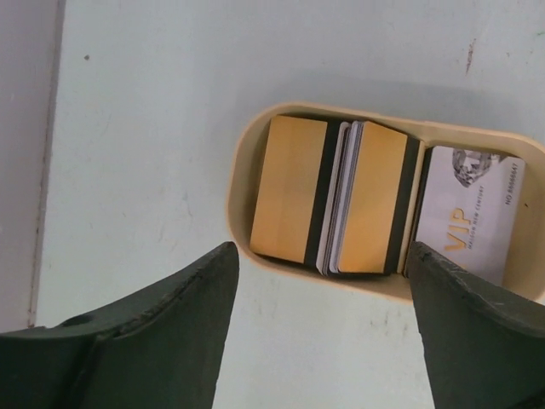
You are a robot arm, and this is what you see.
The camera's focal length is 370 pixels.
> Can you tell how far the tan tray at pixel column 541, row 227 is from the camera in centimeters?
roughly 20.5 centimeters
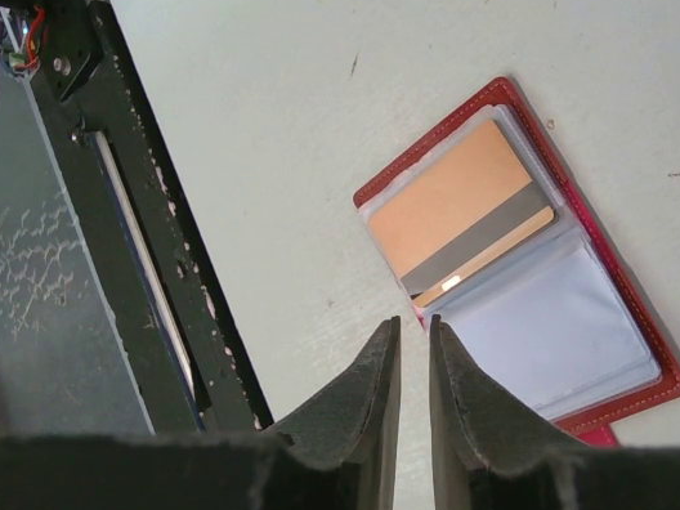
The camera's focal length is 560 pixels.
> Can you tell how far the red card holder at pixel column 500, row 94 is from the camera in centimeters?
roughly 25.3 centimeters
